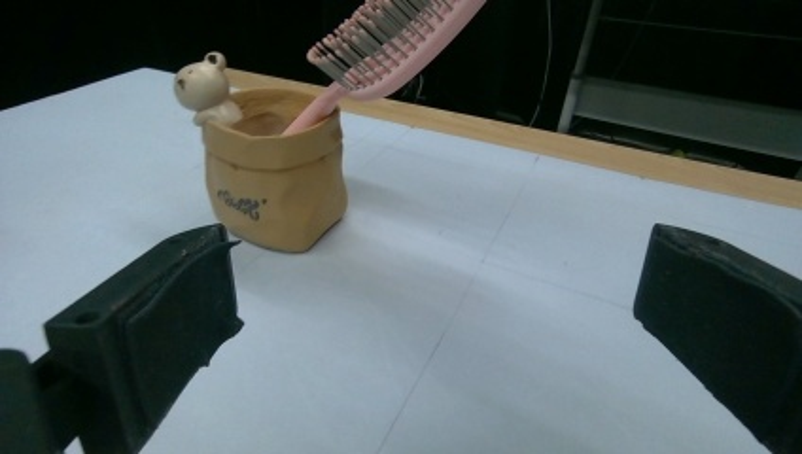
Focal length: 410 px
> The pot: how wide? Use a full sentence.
The span of the pot from edge to edge is 7.6 cm.
